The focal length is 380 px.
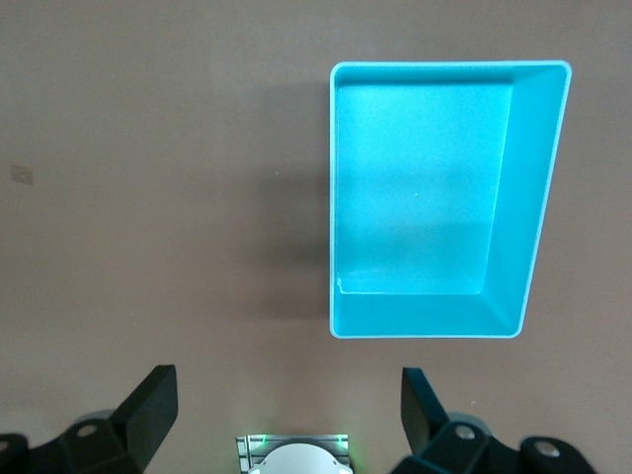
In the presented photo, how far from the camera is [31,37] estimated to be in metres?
0.467

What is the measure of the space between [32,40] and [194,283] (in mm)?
370

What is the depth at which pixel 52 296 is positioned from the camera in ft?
1.925

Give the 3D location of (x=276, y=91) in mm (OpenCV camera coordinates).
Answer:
(-52, -186, 482)

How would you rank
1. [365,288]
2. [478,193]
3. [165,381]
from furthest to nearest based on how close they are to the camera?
[365,288], [478,193], [165,381]

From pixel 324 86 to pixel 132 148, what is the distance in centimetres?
26.8

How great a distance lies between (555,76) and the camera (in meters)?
0.393

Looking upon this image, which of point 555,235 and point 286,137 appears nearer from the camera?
point 286,137

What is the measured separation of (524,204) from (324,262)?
0.886 ft

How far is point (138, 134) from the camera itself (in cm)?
50.3

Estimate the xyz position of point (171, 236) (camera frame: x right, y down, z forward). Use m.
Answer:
(-0.212, -0.003, 0.550)

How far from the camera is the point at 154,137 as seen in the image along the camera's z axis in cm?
50.4

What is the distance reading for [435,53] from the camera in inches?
18.25

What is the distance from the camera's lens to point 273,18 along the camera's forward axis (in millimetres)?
455

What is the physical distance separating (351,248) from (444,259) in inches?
5.39

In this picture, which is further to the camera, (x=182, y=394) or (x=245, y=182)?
(x=182, y=394)

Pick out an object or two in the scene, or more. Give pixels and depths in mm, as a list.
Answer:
- bin (538, 197): 426 mm

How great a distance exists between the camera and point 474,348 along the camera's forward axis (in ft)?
1.973
